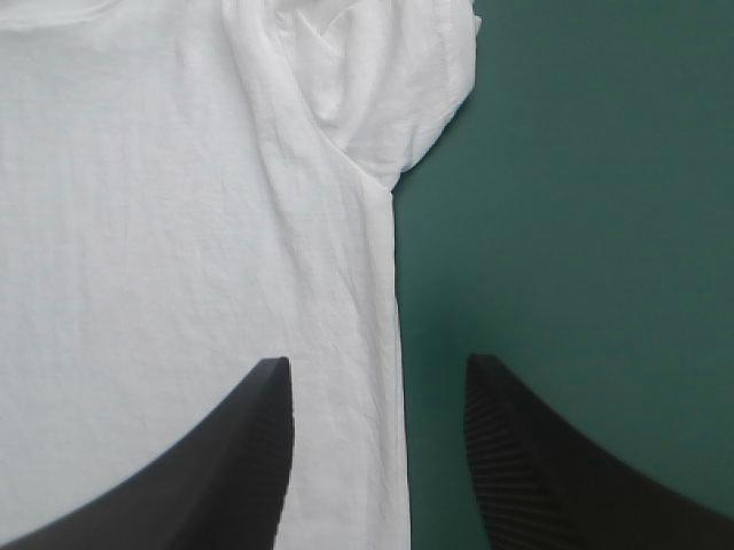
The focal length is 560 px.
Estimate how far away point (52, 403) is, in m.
0.333
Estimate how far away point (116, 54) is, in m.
0.356
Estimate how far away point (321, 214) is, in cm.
32.3
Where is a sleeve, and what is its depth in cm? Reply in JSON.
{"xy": [383, 68], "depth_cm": 33.0}
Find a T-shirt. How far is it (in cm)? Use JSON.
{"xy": [204, 154], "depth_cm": 34.0}
